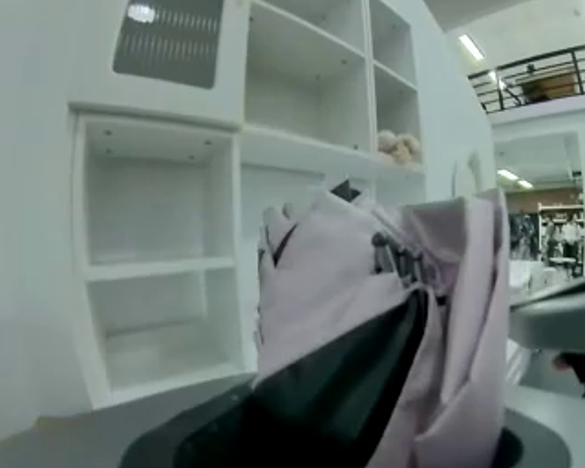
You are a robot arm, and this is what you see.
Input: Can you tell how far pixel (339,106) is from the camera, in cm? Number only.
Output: 81.6
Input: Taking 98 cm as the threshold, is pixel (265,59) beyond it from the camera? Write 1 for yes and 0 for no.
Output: 0
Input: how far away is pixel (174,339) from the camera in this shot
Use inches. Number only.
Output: 25.9
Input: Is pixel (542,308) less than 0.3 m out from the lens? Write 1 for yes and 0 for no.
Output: 1
